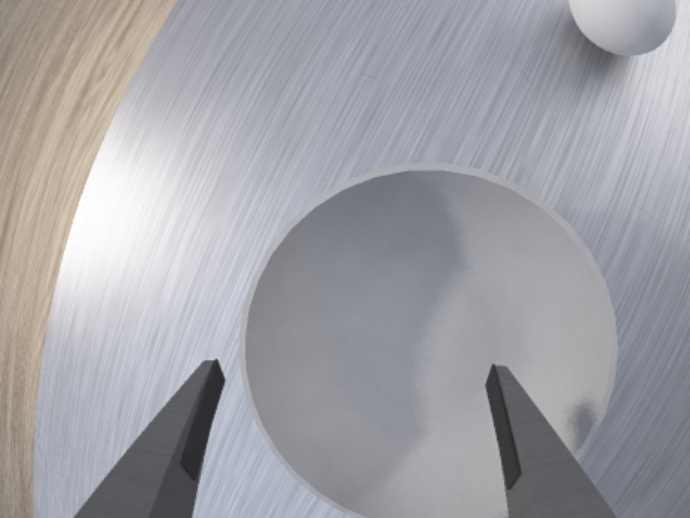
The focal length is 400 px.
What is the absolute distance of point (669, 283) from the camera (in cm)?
15.3

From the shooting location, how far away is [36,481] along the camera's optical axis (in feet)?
0.903

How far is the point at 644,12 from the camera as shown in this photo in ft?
0.377

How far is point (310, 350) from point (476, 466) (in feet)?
0.317

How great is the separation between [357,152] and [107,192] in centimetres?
17.5

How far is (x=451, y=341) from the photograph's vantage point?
178 millimetres

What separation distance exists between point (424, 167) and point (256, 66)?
0.131 meters

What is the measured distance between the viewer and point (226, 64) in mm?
218

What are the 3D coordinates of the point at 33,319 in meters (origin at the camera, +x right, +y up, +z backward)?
(-1.239, -0.223, -1.237)

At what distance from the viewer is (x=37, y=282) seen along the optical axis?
1.227 metres

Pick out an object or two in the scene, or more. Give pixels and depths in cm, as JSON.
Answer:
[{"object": "bowl", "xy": [420, 341], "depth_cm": 18.2}, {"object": "ball", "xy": [622, 2], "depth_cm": 11.8}]

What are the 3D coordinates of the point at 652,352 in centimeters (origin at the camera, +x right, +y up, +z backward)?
(15.4, -4.6, -15.5)

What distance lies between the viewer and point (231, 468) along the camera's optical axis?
0.212 metres

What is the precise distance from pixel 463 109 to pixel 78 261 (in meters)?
0.271

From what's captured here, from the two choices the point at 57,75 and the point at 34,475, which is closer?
the point at 34,475

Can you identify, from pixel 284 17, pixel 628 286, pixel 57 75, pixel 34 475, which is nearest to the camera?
pixel 628 286

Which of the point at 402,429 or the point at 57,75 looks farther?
the point at 57,75

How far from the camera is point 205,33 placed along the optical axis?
0.223 m
